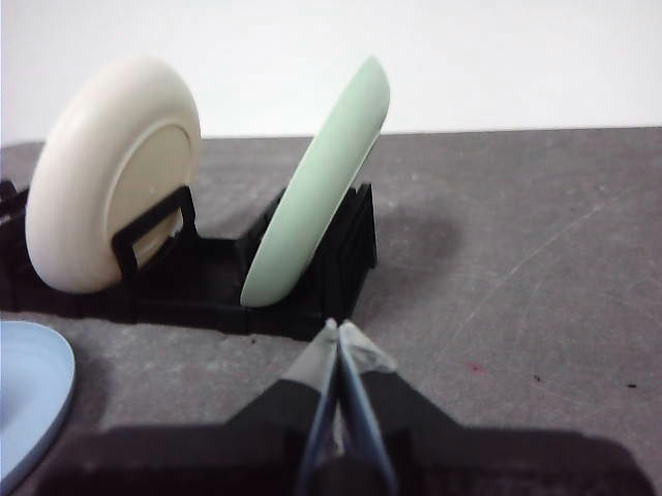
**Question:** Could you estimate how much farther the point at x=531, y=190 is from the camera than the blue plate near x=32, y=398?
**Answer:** Compared with the blue plate near x=32, y=398, the point at x=531, y=190 is farther from the lens by 8.7 inches.

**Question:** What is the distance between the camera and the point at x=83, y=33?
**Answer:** From the lens, the point at x=83, y=33 is about 32.6 inches away.

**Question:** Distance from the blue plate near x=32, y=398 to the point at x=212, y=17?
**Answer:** In the real scene, the point at x=212, y=17 and the blue plate near x=32, y=398 are separated by 25.9 inches, point to point.

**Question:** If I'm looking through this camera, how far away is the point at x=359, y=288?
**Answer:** The range from the camera to the point at x=359, y=288 is 15.2 inches.

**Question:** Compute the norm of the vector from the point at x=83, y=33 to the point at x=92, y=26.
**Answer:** Measured in 3D, the distance from the point at x=83, y=33 to the point at x=92, y=26 is 1.0 inches.

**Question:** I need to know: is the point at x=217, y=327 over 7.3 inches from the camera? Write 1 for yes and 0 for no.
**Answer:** 1

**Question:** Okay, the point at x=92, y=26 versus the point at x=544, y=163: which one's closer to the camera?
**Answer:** In the depth comparison of the point at x=92, y=26 and the point at x=544, y=163, the closer one is the point at x=544, y=163.

